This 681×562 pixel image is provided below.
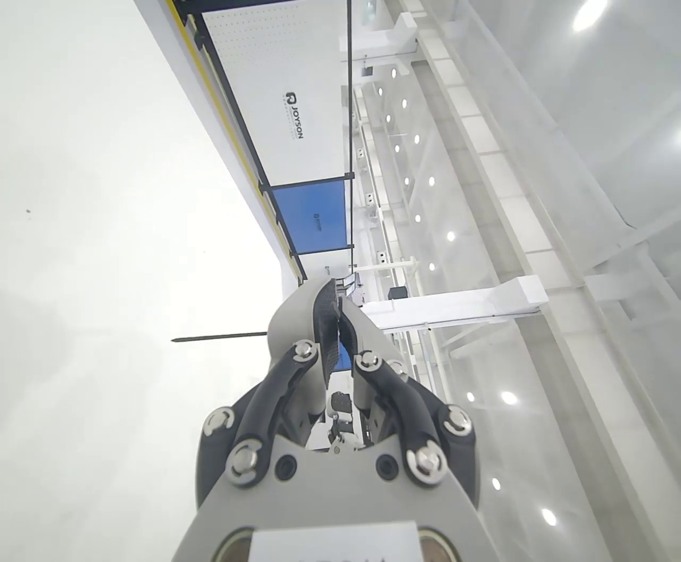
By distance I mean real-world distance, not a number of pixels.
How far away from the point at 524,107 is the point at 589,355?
3.796m

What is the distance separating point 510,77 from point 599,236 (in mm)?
3065

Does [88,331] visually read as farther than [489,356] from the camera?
No

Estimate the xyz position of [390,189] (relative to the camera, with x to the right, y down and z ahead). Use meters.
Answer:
(1.379, -2.812, 6.240)

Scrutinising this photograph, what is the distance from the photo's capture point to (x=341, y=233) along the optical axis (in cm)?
324.6

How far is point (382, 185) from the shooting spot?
6.238 m

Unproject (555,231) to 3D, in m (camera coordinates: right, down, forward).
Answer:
(3.071, -0.928, 3.344)

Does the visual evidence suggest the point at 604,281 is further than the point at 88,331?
Yes

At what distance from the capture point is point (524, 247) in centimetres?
339.6

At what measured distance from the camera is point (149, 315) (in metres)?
0.239

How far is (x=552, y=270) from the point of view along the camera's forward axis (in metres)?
3.238

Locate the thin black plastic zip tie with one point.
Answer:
(217, 337)

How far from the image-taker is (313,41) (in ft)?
5.368

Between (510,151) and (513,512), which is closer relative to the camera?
(513,512)

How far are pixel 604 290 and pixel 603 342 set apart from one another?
612 millimetres

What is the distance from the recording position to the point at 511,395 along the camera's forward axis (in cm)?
351.4

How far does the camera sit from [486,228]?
4.184 meters

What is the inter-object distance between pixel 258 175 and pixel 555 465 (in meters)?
4.850
